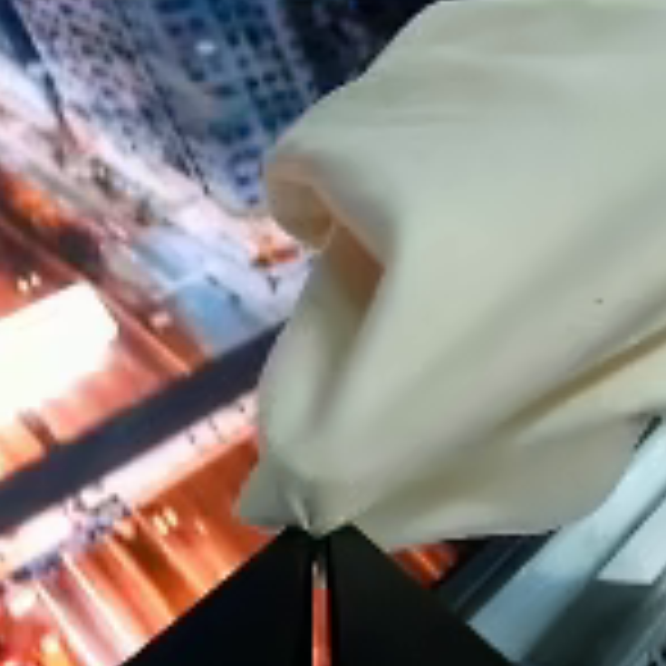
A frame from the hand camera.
Guess how far the point at (129, 482) is from the lens. A rough figure will do.
58 cm
I'd like the distance from the camera to the point at (659, 595). A rough figure will do.
75 cm
Please give distance of the point at (129, 482) from the point at (169, 120). A rough figure will do.
24 cm
the point at (169, 120) further from lens than the point at (174, 604)
yep
What depth does the camera see the point at (88, 115) at? A rough figure will do.
66 cm
How far into the scene is the point at (120, 38), counting from the camera? A rough figure will do.
69 cm
Estimate the distance between the camera and the point at (74, 541). A rough figure will do.
55 cm
